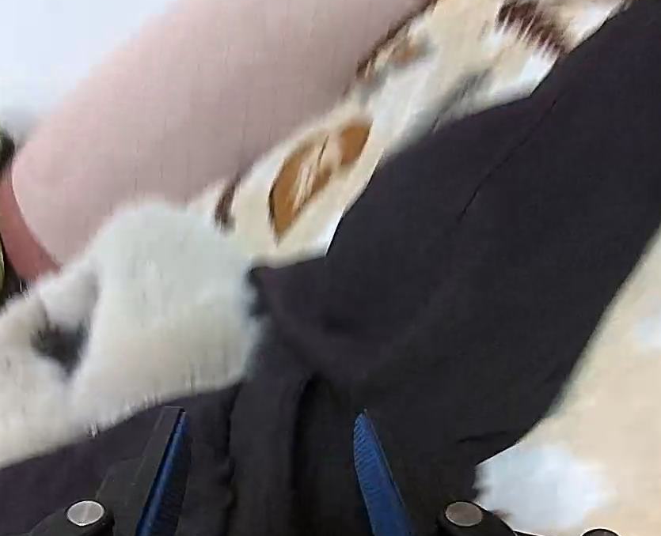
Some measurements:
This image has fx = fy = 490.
Relative to the camera, is the black coat near (x=501, y=254) nearer than the surface at (x=338, y=186)?
yes
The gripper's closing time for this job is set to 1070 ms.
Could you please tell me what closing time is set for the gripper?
The gripper's closing time is set to 1070 ms.
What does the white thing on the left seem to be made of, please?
Soft, fluffy fur or plush fabric.
Please report the distance between the lens and the surface at (x=333, y=204). Measure in mm. Tell me briefly.
416 mm, roughly.
I want to know how far the surface at (x=639, y=55) is from the camera. Measure in mm. Tell me briefly.
Close to 252 mm.
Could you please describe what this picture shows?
A gripper with two blue-lined fingers is held over a dark garment and something white and fluffy, lying on a cream and brown patterned blanket beside a pale pink surface.
